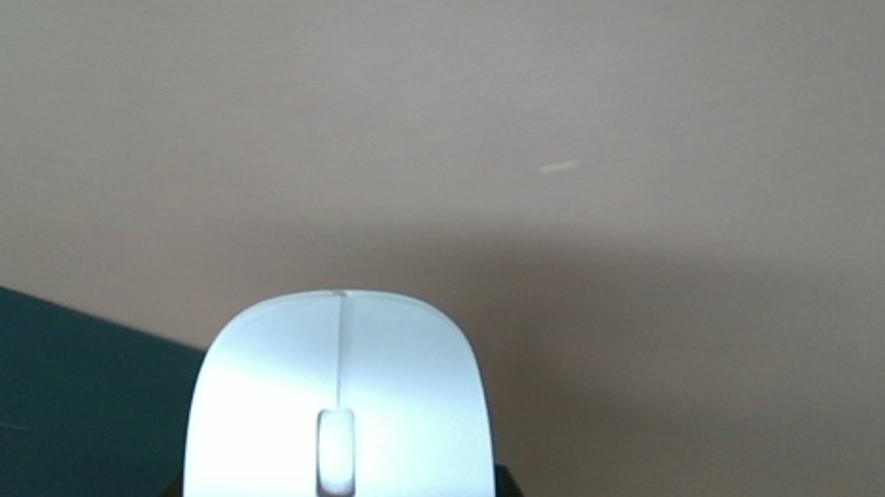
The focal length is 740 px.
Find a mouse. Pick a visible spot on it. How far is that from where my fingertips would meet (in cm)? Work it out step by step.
Where the fingertips would meet: at (345, 494), depth ≈ 16.4 cm
Mouse: at (341, 460), depth ≈ 13.4 cm
Forward = object depth - fingertip depth = 13.4 - 16.4 = -3.0 cm
Right of the fingertips ≈ 0.1 cm
Down from the fingertips ≈ -1.8 cm
Total distance = √(forward² + right² + down²) = √((-3.0)² + 0.1² + (-1.8)²) = 3.5 cm
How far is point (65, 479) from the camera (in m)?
0.317
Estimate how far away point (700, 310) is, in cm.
26.5
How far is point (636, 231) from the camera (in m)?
0.266
